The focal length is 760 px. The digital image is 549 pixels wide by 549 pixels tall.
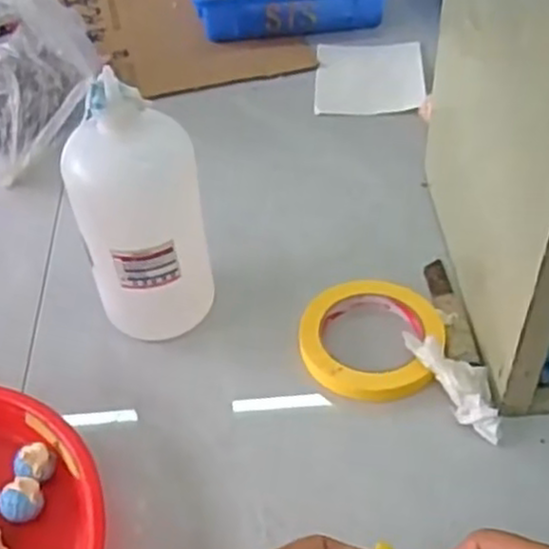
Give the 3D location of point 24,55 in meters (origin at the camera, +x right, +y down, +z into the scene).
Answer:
(-0.262, -0.229, 0.782)

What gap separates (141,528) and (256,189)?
34.7 centimetres

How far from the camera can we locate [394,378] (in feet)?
1.801

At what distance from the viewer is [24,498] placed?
48.3 centimetres

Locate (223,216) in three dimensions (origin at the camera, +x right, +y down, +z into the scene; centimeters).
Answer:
(-4.7, -5.4, 69.2)

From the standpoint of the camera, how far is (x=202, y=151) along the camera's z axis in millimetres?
756

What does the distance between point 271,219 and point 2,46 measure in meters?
0.351

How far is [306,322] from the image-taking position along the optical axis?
59.3cm

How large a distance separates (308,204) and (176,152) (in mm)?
212

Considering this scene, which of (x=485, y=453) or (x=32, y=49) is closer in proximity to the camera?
(x=485, y=453)

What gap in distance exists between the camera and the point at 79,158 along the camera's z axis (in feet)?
1.670

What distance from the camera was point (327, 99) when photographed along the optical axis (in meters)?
0.829

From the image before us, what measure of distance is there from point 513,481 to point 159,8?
2.505 ft

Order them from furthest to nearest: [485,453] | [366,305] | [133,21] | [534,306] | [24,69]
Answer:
[133,21]
[24,69]
[366,305]
[485,453]
[534,306]

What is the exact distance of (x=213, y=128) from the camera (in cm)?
78.9

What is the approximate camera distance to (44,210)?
727 mm

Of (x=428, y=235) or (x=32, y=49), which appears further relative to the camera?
(x=32, y=49)

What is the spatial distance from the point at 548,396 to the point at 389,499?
0.135 meters

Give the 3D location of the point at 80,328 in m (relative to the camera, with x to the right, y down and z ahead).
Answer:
(-0.160, 0.044, 0.617)

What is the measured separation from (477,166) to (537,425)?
0.611ft

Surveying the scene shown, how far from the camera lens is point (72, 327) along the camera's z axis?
0.618 m

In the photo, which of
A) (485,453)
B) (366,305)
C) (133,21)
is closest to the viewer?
(485,453)

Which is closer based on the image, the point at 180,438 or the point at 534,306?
the point at 534,306
